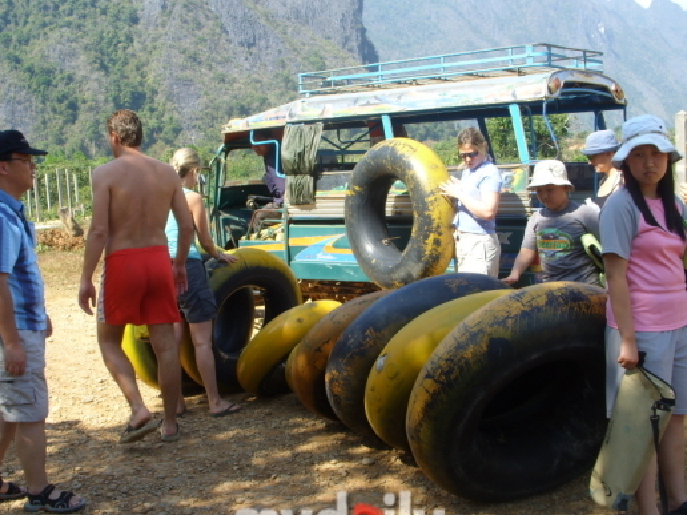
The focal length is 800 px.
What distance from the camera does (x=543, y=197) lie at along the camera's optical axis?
433cm

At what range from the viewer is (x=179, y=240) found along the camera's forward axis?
14.9 ft

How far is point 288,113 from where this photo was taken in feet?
26.5

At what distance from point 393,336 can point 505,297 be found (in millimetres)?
740

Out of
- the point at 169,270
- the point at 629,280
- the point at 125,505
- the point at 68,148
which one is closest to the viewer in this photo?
the point at 629,280

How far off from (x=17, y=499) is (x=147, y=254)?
1342mm

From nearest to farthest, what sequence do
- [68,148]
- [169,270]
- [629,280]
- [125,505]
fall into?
[629,280], [125,505], [169,270], [68,148]

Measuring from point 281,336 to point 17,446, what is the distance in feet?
6.32

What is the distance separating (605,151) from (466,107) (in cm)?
212

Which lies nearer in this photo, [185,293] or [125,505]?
[125,505]

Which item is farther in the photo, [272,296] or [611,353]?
[272,296]

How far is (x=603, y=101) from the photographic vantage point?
743 centimetres

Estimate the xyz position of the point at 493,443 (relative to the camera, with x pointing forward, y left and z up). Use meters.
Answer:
(3.53, -0.66, -0.82)

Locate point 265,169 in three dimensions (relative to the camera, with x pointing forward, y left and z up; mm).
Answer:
(8689, 842, 950)

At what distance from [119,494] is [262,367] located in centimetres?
154

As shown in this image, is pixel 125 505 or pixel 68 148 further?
pixel 68 148

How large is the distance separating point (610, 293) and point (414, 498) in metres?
1.33

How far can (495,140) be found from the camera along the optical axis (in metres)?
8.39

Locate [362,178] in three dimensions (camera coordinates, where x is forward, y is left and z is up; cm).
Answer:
(662, -16, 65)

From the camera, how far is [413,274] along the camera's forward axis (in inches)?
238

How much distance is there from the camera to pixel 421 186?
237 inches

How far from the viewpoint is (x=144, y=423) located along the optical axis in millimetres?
4291

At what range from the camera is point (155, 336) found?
4361 mm
